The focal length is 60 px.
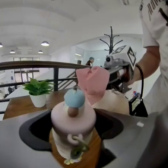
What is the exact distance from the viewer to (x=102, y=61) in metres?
3.813

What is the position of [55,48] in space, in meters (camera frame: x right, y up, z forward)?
(-2.539, 3.393, 4.220)

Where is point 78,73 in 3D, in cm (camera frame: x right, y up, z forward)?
(-1.4, 3.0, 15.1)

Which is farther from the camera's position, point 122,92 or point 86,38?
point 86,38

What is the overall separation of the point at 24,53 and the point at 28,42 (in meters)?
1.206

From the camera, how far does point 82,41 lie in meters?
2.328

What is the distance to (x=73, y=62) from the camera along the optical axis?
142.20 inches

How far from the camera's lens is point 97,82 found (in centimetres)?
13.2

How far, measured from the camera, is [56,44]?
391.3cm

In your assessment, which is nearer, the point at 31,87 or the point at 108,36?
the point at 31,87

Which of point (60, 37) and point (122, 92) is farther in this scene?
point (60, 37)

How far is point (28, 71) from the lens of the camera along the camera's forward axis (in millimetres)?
4641

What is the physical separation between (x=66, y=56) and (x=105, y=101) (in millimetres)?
3962

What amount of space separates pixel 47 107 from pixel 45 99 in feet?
0.183

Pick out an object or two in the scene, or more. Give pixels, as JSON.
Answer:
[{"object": "drink container", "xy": [73, 120]}]

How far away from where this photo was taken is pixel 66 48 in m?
3.497

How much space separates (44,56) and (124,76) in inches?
298.01
